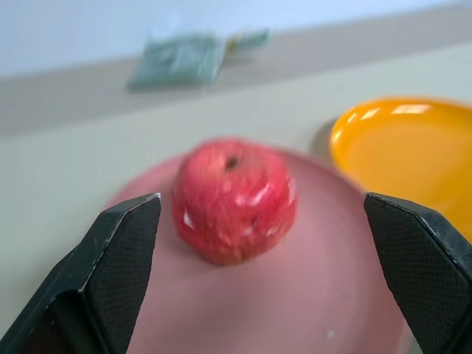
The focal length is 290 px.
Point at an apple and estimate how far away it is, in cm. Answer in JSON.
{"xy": [234, 199], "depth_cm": 16.5}
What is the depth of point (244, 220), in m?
0.164
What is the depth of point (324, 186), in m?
0.231
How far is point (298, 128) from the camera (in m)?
0.308
